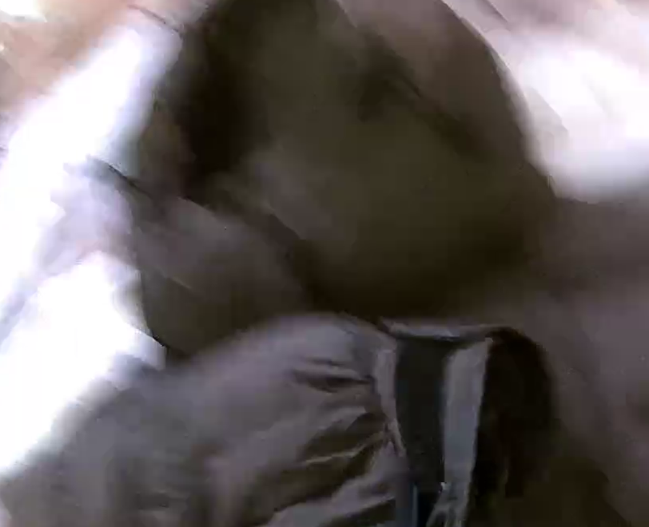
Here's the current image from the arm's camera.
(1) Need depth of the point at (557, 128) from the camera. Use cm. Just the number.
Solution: 28.4
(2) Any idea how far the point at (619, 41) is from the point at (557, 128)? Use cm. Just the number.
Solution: 11.2
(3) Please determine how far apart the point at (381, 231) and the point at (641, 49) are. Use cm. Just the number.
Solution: 25.2
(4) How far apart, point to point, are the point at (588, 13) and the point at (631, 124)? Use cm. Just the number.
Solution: 13.6
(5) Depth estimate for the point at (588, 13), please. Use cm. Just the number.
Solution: 32.5
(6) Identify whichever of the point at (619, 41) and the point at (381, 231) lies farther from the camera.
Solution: point at (619, 41)
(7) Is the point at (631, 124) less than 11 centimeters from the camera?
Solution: No
